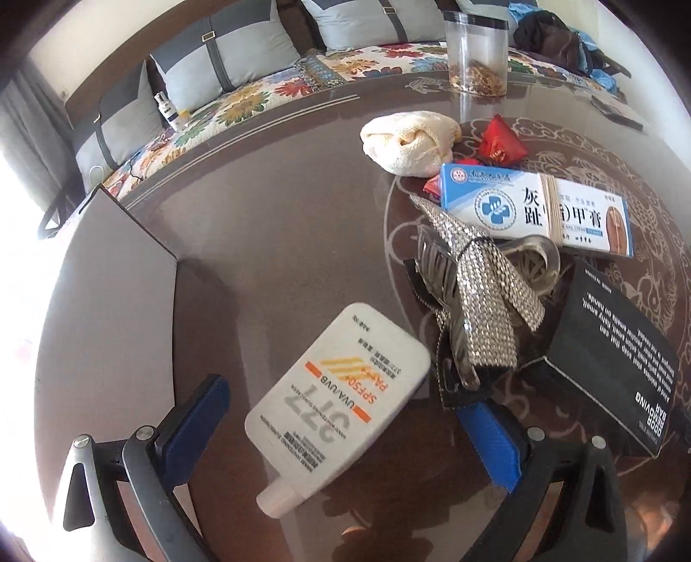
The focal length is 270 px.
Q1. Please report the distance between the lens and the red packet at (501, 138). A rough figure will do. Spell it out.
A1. one hundred sixty-three millimetres

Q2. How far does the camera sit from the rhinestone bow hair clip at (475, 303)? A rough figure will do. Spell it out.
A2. eighty-three millimetres

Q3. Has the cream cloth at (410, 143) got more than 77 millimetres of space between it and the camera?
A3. yes

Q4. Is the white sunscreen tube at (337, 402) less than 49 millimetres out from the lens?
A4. no

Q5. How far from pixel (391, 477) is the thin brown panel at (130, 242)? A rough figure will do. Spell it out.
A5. two hundred seventeen millimetres

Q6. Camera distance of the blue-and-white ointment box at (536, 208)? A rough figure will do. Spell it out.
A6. one hundred twenty millimetres

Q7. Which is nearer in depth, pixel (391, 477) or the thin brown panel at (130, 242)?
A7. pixel (391, 477)

